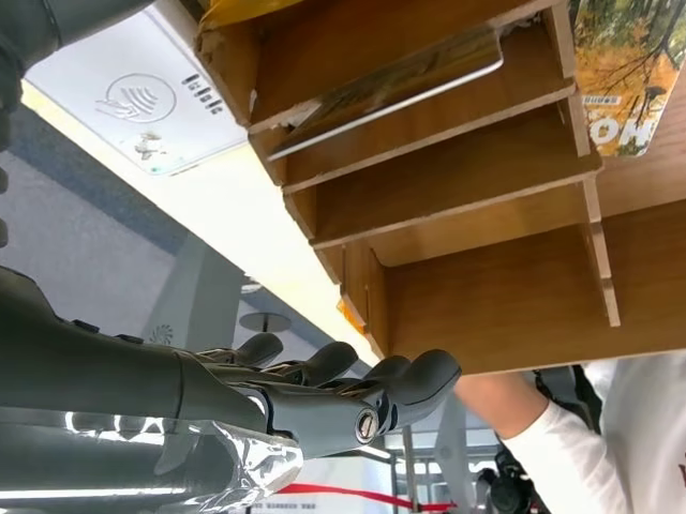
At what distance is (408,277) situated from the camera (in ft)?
0.787

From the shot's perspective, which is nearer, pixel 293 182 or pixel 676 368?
pixel 293 182

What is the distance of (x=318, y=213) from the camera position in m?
0.189

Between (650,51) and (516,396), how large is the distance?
61.2cm

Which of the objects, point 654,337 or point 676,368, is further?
point 676,368

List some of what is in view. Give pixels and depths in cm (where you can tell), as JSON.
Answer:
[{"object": "thin card", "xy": [399, 92]}, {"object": "white card reader", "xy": [144, 96], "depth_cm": 20.8}, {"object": "wooden divided box", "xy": [483, 288], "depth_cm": 22.0}]

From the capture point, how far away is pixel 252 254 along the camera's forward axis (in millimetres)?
390

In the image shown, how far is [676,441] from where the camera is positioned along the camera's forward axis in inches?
27.96

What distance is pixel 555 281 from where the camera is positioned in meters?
0.206

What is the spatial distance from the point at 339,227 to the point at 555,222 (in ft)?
0.339

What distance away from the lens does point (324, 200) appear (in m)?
0.191

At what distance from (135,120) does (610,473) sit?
0.809 meters

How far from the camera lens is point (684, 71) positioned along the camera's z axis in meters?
0.171

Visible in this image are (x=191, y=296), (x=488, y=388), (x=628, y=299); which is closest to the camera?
(x=628, y=299)

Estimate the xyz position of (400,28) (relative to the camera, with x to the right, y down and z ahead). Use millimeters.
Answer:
(17, -70, 143)

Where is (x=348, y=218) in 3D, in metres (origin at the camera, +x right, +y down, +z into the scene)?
(0.002, -0.015, 0.180)

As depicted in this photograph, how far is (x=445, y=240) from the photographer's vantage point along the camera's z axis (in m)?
0.229

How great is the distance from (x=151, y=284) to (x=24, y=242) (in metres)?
0.549
